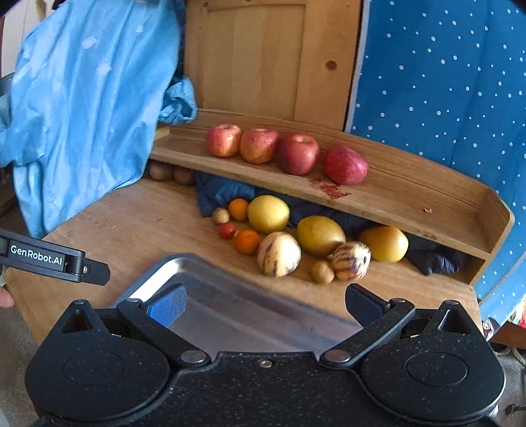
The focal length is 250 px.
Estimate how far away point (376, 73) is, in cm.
29.6
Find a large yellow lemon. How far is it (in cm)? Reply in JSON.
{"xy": [269, 212], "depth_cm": 34.1}
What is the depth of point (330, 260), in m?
0.33
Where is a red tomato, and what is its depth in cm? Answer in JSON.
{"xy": [227, 230], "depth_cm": 34.6}
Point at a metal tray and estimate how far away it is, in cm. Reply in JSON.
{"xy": [229, 315], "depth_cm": 25.1}
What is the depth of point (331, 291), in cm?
28.7
